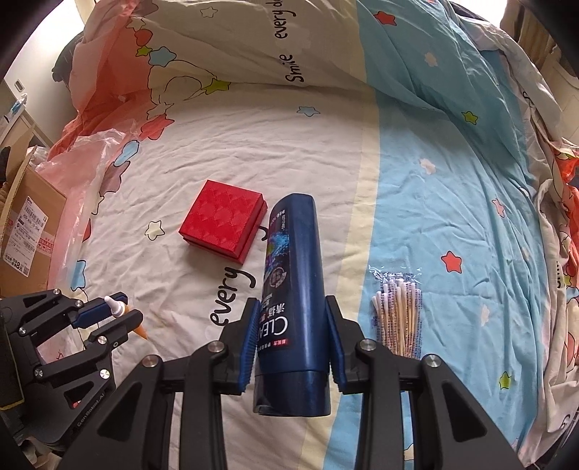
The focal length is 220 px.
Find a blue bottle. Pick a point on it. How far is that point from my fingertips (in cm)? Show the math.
Where the fingertips would meet: pixel (292, 308), depth ≈ 12.9 cm
Blue bottle: pixel (292, 367), depth ≈ 7.9 cm
Ahead = object depth − fingertip depth = 7.9 − 12.9 = -5.0 cm
Right of the fingertips ≈ 0.0 cm
Down from the fingertips ≈ 1.1 cm
Distance = √(ahead² + right² + down²) = √((-5.0)² + 0.0² + 1.1²) = 5.1 cm
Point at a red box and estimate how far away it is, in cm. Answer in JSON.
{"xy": [224, 217], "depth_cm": 20.6}
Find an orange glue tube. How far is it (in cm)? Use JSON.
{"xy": [119, 307], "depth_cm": 13.4}
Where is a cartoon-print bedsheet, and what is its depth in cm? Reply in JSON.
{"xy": [372, 108], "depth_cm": 30.5}
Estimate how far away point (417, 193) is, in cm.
24.8
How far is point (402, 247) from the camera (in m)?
0.225
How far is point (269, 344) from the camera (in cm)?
8.9
